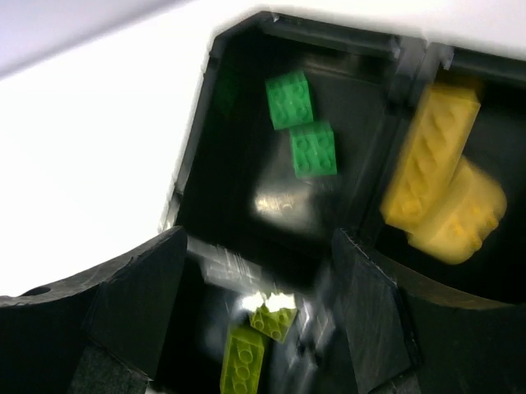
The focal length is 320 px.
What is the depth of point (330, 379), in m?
0.19
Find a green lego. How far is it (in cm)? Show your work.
Location: (288, 90)
Endpoints: (269, 103), (309, 96)
Apparent size = √((309 - 269)² + (103 - 96)²) = 41 px
Physical size ≈ 3.1 cm
Depth = focal length · physical size / apparent size = 320 · 3.1 / 41 = 24.2 cm
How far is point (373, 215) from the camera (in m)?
0.17
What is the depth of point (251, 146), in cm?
27.0
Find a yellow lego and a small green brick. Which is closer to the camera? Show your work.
Yellow lego: at (452, 233), depth ≈ 20.4 cm
Small green brick: at (245, 342), depth ≈ 27.2 cm
Depths: 20.4 < 27.2
Answer: yellow lego
